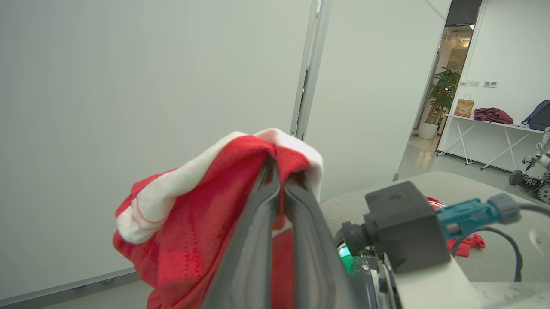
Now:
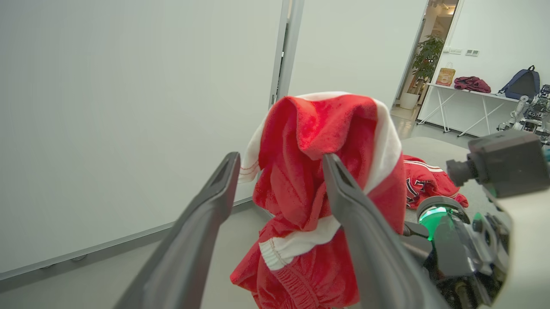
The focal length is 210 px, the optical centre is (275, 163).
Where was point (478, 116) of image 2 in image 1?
[502, 148]
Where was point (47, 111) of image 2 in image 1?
[101, 149]
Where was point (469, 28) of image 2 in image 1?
[485, 61]
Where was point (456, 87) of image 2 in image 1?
[476, 118]
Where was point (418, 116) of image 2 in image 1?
[438, 147]
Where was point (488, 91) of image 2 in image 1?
[510, 122]
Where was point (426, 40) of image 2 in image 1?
[442, 72]
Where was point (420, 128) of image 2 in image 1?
[440, 160]
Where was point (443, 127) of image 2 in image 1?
[465, 158]
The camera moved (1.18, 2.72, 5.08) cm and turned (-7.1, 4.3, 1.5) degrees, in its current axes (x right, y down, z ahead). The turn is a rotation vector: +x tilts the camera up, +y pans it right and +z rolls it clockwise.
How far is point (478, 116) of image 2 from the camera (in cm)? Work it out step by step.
Match in image 1: (502, 148)
Lens distortion: too large to triangulate
Estimated depth ≈ 306.0 cm
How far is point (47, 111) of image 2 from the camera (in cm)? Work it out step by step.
Match in image 1: (101, 149)
Lens distortion: too large to triangulate
Estimated depth ≈ 41.7 cm
